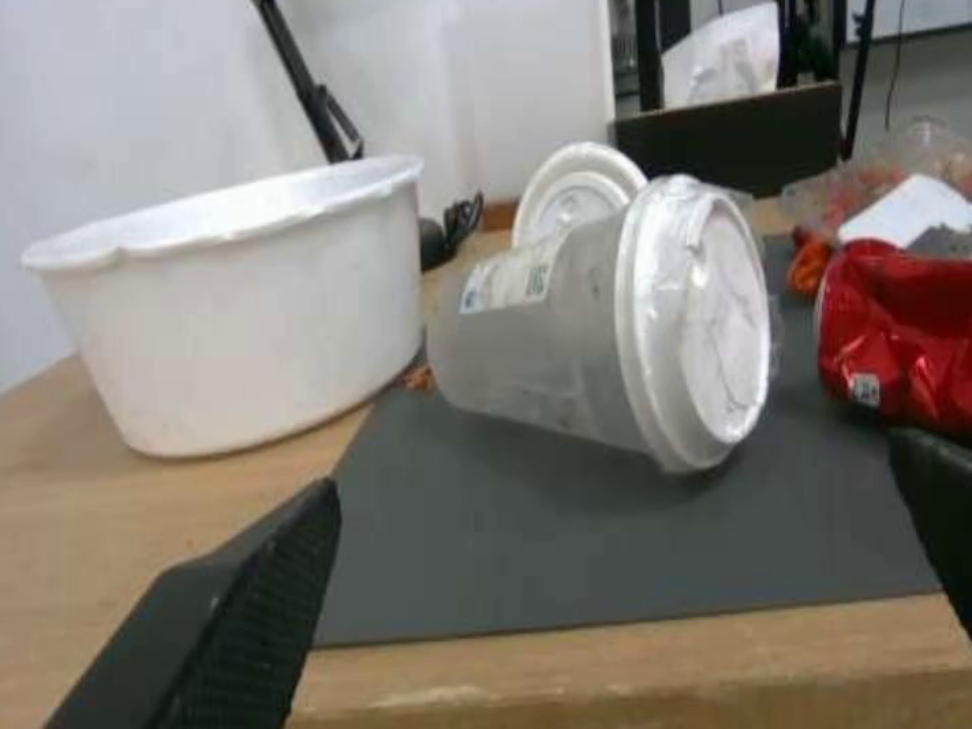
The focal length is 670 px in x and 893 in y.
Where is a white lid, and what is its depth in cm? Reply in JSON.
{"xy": [584, 182], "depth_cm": 36.2}
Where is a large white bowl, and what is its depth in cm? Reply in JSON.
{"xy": [234, 314], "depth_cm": 32.2}
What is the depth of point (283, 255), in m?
0.322
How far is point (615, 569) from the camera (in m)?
0.223
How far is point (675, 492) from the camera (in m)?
0.255
